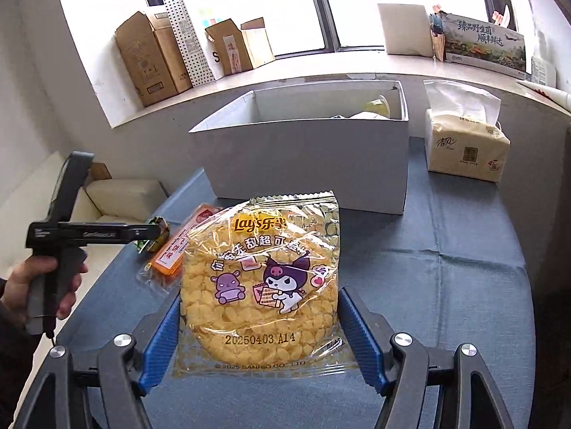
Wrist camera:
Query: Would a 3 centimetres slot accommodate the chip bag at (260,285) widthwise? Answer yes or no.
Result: no
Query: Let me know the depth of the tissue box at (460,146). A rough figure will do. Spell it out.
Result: twenty-five centimetres
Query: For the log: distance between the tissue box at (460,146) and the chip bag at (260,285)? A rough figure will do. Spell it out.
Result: thirty-five centimetres
